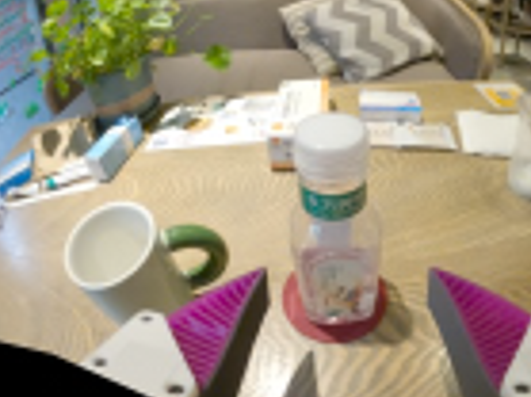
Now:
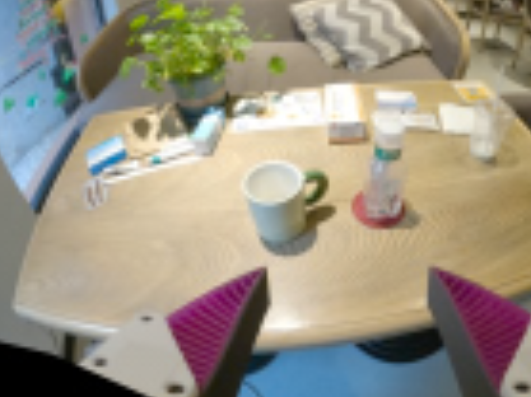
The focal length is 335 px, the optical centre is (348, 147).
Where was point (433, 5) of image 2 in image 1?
[447, 4]
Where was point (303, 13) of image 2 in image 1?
[293, 15]
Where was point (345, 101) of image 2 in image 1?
[305, 104]
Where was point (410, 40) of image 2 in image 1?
[420, 44]
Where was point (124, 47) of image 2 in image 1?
hidden
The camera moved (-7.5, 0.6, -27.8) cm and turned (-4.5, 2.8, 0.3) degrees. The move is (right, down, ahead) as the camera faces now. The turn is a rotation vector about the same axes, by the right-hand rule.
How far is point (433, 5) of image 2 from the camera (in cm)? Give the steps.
Match in image 1: (447, 4)
Lens distortion: too large to triangulate
Depth by eye ≈ 146.8 cm
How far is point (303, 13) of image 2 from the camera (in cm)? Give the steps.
Match in image 1: (293, 15)
Lens distortion: too large to triangulate
Depth by eye ≈ 150.4 cm
